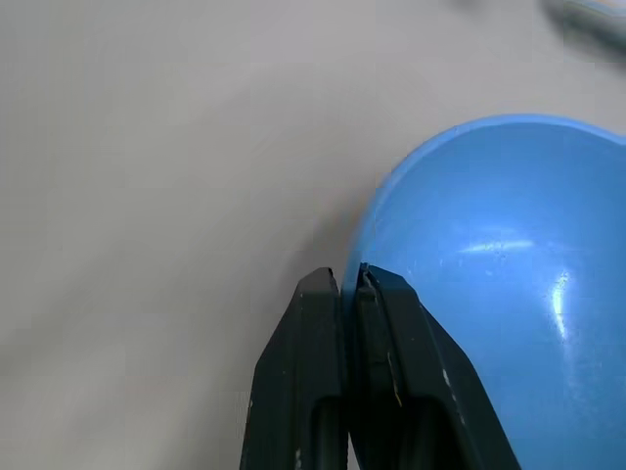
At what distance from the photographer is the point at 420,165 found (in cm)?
10.6

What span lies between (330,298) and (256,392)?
0.074 ft

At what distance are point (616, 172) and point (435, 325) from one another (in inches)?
4.13

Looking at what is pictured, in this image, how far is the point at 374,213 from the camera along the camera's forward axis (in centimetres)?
9.3

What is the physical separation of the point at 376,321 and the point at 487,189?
0.08m

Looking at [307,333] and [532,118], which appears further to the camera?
[532,118]

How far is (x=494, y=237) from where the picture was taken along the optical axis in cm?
14.0

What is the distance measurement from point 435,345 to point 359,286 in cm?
2.3

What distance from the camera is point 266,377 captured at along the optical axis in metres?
0.06

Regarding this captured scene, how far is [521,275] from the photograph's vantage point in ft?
0.47

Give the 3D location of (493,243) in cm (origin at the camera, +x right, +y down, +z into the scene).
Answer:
(6.8, 0.3, 14.0)

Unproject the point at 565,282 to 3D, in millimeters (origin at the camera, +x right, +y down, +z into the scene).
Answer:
(97, 18, 144)

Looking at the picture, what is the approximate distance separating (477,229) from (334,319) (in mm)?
89

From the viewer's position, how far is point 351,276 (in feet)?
0.29

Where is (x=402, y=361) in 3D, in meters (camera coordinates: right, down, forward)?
(0.015, 0.020, 0.062)

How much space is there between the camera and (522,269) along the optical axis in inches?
5.61

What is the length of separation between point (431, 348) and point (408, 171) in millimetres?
49

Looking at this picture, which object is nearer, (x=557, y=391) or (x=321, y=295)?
(x=321, y=295)

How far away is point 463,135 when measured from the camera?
0.11m

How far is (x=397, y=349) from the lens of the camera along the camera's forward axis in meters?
0.06
